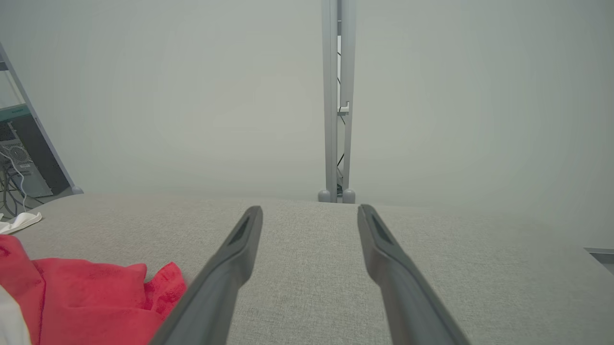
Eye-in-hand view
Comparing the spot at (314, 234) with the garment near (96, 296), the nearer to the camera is the garment near (96, 296).
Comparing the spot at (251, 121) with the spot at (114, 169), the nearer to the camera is the spot at (251, 121).
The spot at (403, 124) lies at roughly 616 millimetres from the camera.
